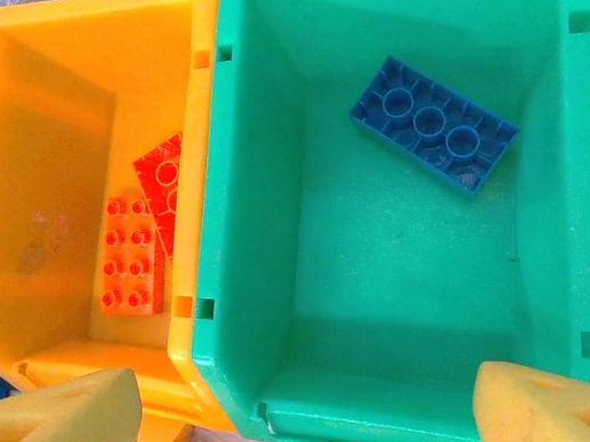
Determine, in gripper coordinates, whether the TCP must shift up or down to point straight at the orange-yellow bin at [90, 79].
up

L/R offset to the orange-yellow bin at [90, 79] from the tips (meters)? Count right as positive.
-0.12

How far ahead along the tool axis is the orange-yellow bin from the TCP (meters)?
0.18

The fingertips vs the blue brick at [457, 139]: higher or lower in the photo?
lower

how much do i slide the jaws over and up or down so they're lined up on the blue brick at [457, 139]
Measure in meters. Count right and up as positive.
[+0.06, +0.02]

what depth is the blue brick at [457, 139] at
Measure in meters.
0.19

